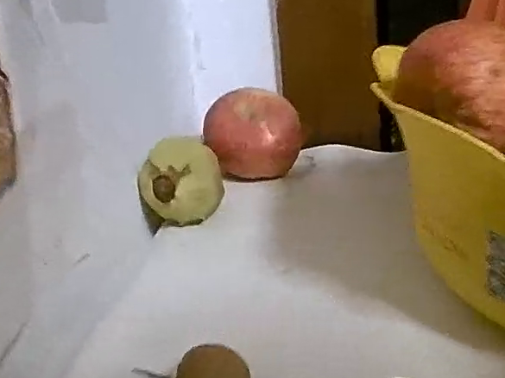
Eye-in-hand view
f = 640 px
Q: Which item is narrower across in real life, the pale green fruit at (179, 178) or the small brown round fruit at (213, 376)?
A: The small brown round fruit.
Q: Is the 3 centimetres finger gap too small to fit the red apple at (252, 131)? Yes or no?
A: Yes.
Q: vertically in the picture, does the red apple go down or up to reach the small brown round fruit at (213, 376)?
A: Down.
